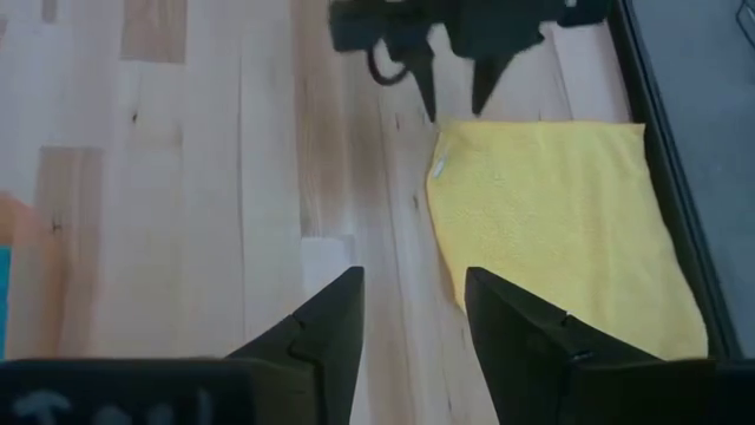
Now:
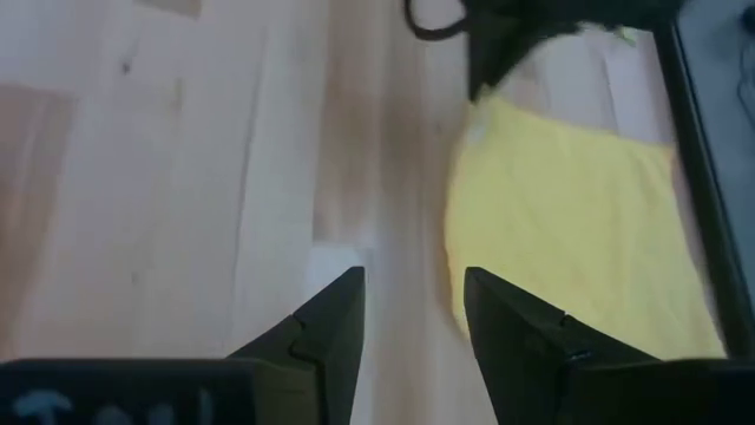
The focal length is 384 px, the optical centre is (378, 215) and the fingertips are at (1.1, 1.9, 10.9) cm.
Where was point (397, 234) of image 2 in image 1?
[374, 226]
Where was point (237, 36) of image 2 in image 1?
[219, 76]
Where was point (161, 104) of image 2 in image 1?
[166, 143]
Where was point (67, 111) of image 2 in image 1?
[98, 161]
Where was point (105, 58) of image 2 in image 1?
[117, 112]
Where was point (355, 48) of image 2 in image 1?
[318, 70]
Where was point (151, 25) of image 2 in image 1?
[148, 78]
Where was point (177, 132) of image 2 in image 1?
[182, 165]
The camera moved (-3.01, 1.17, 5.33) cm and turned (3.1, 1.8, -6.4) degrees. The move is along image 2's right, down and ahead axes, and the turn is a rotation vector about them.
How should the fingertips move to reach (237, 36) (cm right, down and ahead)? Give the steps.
Same point in image 1: (219, 76)
Lens distortion: small
With the camera's turn undone = (219, 76) rotated by (-3.1, -1.8, 6.4) degrees = (223, 80)
Parallax in y = 80 - 36 = 44 px
Pixels from centre = 80 - 215 = -135 px
Depth = (focal length * move down - pixels from centre * move ahead) / parallax = (384 * 1.17 - (-135) * 5.33) / 44 = (449.28 - (-719.55)) / 44 = 1168.83 / 44 = 26.6 cm
Right of the camera ≈ -9.9 cm
Down from the camera ≈ -12.5 cm
From the fingertips = (right, down, depth) - fingertips = (-9.9, -12.5, 26.6) - (1.1, 1.9, 10.9) = (-11.0, -14.4, 15.7) cm
Is that point where the fingertips would close? no
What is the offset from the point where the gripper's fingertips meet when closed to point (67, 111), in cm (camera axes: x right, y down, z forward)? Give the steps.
Same point in image 1: (98, 161)
Lens distortion: small
With the camera's turn undone = (98, 161) rotated by (-3.1, -1.8, 6.4) degrees = (88, 149)
Parallax in y = 149 - 111 = 38 px
Pixels from centre = 149 - 215 = -66 px
Depth = (focal length * move down - pixels from centre * move ahead) / parallax = (384 * 1.17 - (-66) * 5.33) / 38 = (449.28 - (-351.78)) / 38 = 801.06 / 38 = 21.1 cm
Right of the camera ≈ -17.3 cm
Down from the camera ≈ -5.8 cm
From the fingertips = (right, down, depth) - fingertips = (-17.3, -5.8, 21.1) - (1.1, 1.9, 10.9) = (-18.4, -7.7, 10.2) cm
Is that point where the fingertips would close? no
